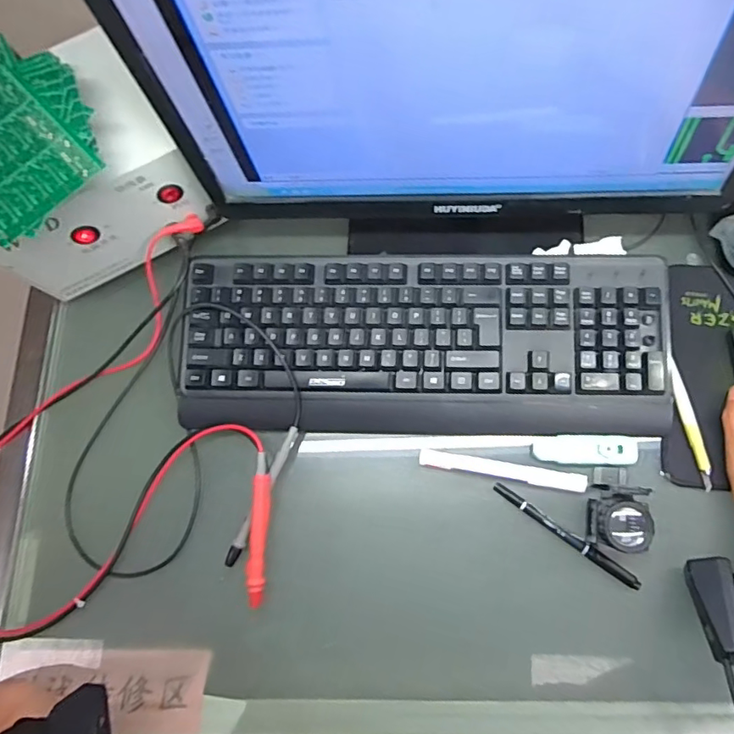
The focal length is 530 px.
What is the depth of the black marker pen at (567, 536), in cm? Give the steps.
Opposite edges: (495, 483), (640, 587)
Actual span parallel to the image plane ≈ 15.0 cm
Span in pixels = sqrt((640 - 495)^2 + (587 - 483)^2) = 178 px
Depth = focal length * actual span / span in pixels = 530 * 15.0 / 178 = 44.7 cm
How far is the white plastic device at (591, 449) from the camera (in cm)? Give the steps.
Opposite edges: (530, 451), (638, 451)
Actual span parallel to the image plane ≈ 9.4 cm
Span in pixels = 638 - 530 = 108 px
Depth = focal length * actual span / span in pixels = 530 * 9.4 / 108 = 46.1 cm
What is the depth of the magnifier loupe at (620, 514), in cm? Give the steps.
Opposite edges: (621, 485), (621, 553)
Actual span parallel to the image plane ≈ 5.5 cm
Span in pixels = 553 - 485 = 68 px
Depth = focal length * actual span / span in pixels = 530 * 5.5 / 68 = 42.9 cm
